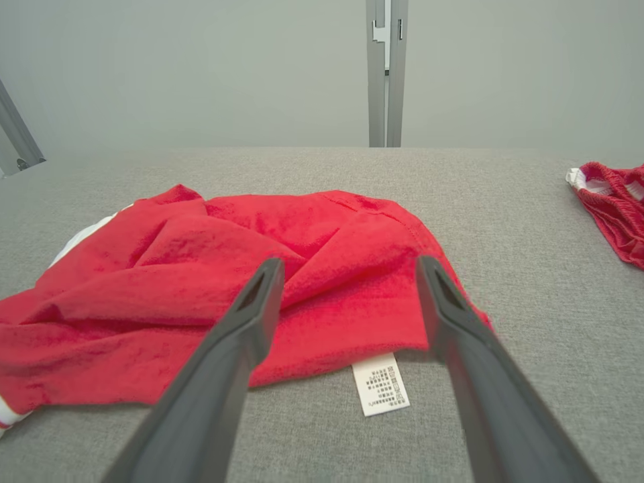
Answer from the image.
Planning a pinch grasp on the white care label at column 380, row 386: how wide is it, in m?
0.026
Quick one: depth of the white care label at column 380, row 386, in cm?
18.6
